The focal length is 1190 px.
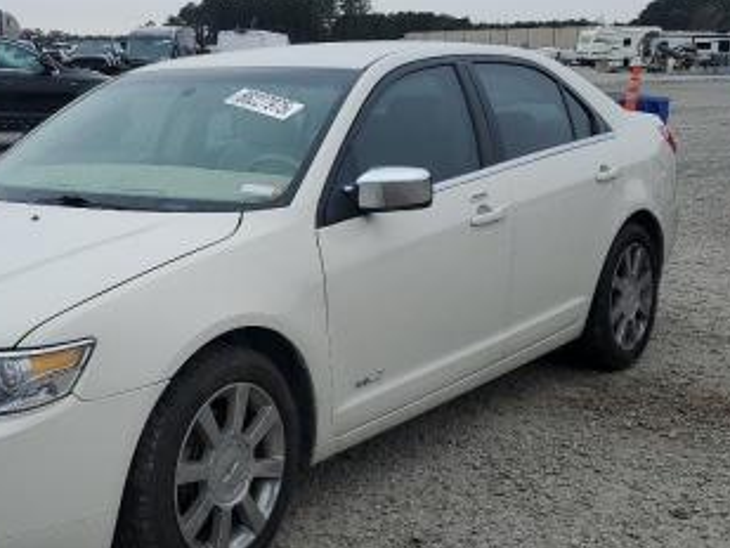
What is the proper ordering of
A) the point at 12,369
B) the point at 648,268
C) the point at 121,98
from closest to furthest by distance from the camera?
the point at 12,369 → the point at 121,98 → the point at 648,268

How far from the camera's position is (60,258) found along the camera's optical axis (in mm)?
3307

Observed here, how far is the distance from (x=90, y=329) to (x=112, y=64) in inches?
1186

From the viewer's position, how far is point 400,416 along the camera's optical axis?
420 cm

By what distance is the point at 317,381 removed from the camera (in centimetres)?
372

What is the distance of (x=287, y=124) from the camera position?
13.5 ft

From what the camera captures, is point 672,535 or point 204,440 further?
point 672,535

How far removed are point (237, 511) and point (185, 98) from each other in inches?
67.4

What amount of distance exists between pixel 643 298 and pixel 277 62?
89.8 inches

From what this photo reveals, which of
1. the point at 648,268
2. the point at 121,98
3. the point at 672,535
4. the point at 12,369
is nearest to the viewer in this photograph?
the point at 12,369

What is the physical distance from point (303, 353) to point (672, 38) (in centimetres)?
7749

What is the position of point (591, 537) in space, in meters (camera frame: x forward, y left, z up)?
(3.93, -0.72, -0.85)

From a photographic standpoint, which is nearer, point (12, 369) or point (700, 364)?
point (12, 369)

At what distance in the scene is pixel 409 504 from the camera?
13.6ft

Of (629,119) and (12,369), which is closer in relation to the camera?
(12,369)

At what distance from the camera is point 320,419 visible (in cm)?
377

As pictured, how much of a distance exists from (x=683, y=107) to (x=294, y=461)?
91.9 feet

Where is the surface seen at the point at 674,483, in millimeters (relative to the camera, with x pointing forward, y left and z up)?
(4410, -1099, -750)

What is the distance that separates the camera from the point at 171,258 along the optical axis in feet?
10.9

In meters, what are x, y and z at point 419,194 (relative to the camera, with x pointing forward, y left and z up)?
(3.82, -0.17, 0.25)

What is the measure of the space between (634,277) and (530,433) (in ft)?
4.08

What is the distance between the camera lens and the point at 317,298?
12.1 feet

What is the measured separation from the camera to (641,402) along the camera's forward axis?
17.5 ft
